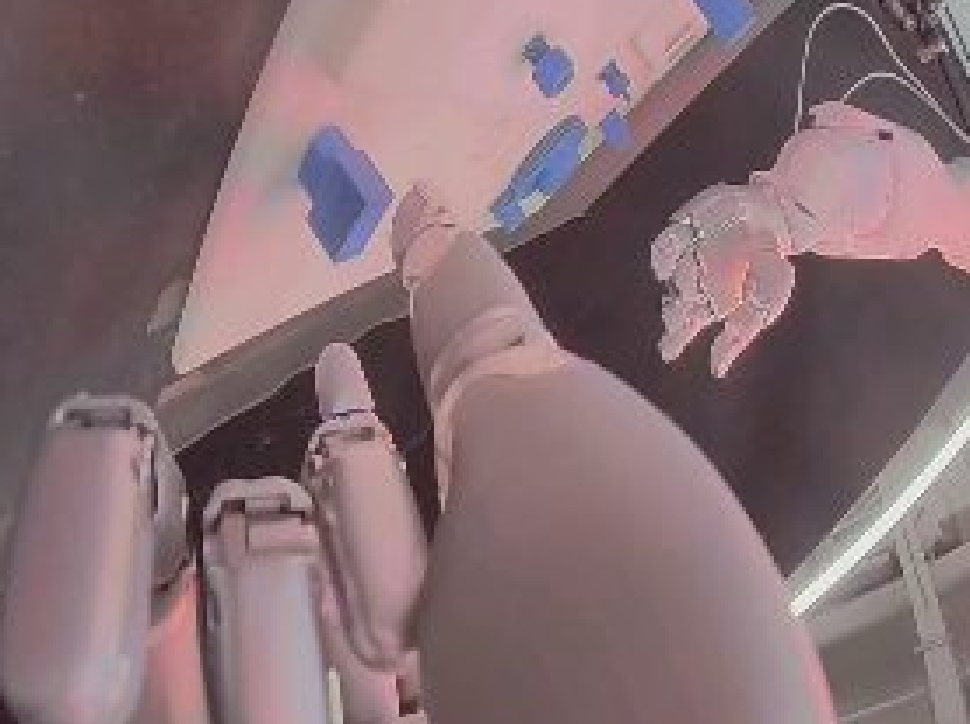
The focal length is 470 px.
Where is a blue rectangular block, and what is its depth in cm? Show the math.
Pixel: (344, 187)
Opposite edges: (310, 221), (369, 162)
Span in pixels = sqrt((369 - 310)^2 + (221 - 162)^2) = 83 px
Actual span: about 2.1 cm
Distance from the camera = focal length * actual span / span in pixels = 470 * 2.1 / 83 = 11.9 cm
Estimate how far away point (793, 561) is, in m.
1.232
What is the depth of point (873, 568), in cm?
240.2
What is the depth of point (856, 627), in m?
2.298
